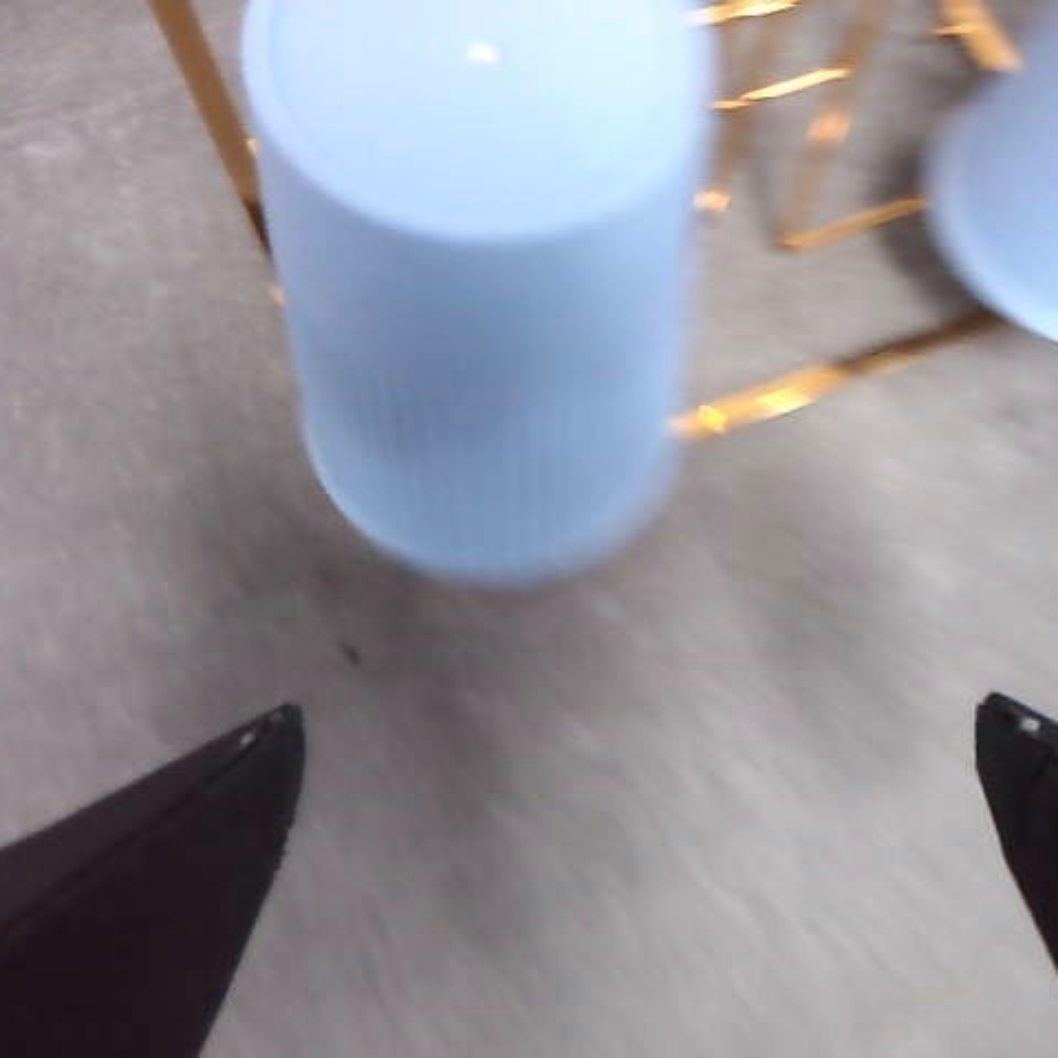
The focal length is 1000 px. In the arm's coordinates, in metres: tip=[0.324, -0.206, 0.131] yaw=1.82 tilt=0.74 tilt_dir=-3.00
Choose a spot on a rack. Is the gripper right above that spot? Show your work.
Rack: at (781, 397)
Going straight down, the gripper lands at: (595, 822)
Error right in the picture: about 0.050 m
Error up in the picture: about 0.116 m
Picture right, in the arm's axes = (cos(yaw), sin(yaw)) = (cos(1.82), sin(1.82)) = (-0.247, 0.969)
Picture up, in the arm's axes = (-sin(yaw), cos(yaw)) = (-0.969, -0.247)
Move = error right * picture right + error up * picture up = 0.050 * (-0.247, 0.969) + 0.116 * (-0.969, -0.247) = (-0.125, 0.020) m
Target = tip + move = (0.324, -0.206) + (-0.125, 0.020) = (0.199, -0.186) m
Length of the move = sqrt((-0.125)^2 + 0.020^2) = 0.127 m
Lined up (within 0.02 m)? 0.127 >= 0.02, so no
